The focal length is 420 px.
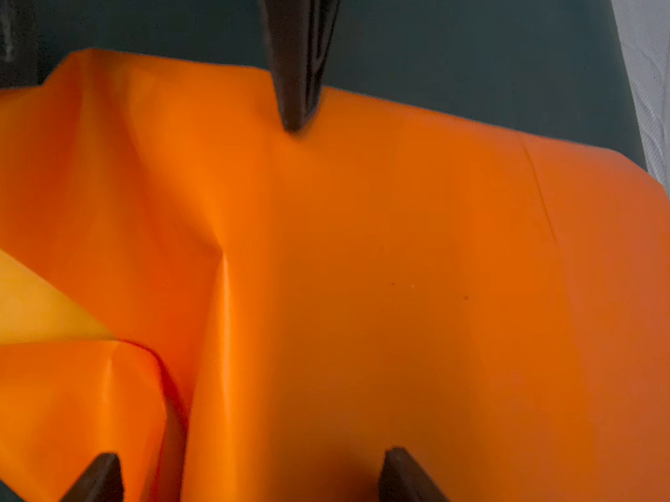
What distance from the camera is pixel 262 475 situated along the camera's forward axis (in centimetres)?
8.7

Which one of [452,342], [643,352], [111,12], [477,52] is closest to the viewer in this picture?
[452,342]

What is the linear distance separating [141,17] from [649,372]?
24.6 cm

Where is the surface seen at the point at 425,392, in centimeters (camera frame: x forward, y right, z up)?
(12.5, 2.3, -3.6)

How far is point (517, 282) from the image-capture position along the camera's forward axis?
15.9cm

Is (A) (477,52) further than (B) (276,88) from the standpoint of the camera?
Yes

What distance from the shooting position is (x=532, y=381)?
154 mm

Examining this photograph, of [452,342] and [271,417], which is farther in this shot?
[452,342]

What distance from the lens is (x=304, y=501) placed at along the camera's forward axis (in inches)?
3.66

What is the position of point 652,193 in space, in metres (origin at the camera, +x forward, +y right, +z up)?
(0.220, 0.132, 0.024)

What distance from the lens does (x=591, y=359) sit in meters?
0.18

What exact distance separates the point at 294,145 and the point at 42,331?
0.318 ft

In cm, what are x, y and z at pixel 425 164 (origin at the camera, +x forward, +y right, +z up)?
(14.2, 2.6, 2.5)

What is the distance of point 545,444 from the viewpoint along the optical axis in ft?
0.50

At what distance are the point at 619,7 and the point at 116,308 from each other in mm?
554

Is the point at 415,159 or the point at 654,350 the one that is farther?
the point at 654,350

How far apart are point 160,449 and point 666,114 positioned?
506 mm

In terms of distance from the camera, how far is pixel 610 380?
180 millimetres

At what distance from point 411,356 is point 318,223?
0.04m

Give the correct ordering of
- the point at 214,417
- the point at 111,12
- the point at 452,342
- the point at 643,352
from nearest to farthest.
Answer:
the point at 214,417 → the point at 452,342 → the point at 111,12 → the point at 643,352

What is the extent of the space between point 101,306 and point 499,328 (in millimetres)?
128

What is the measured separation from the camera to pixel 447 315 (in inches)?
5.36

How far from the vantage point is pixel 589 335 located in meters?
0.18
